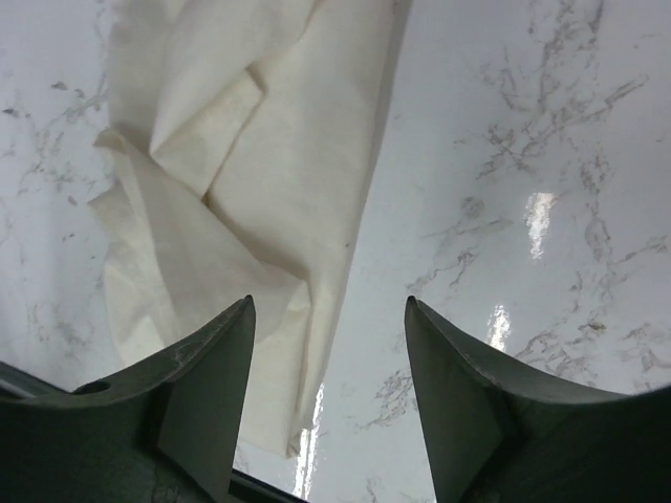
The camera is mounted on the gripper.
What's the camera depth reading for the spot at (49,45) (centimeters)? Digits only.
30.8
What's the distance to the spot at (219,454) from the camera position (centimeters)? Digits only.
10.3
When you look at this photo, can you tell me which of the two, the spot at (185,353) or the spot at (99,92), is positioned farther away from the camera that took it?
spot at (99,92)
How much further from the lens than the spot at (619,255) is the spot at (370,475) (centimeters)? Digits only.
10.4
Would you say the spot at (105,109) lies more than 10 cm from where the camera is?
yep
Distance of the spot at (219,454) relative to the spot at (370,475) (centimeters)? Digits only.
25.7
